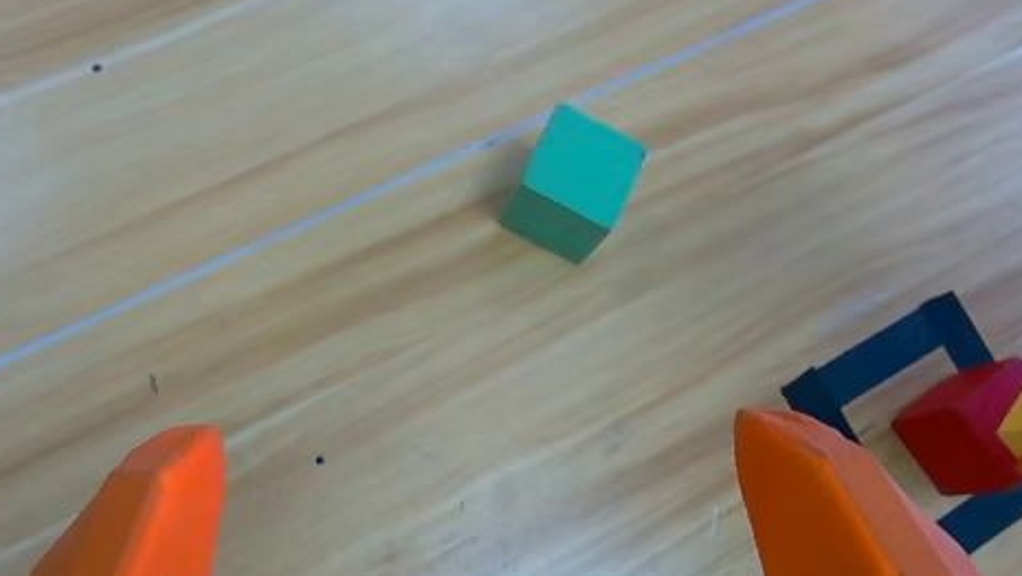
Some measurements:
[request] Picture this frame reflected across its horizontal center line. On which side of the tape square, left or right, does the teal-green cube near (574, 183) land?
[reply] left
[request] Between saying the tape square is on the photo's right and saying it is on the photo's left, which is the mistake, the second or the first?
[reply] the second
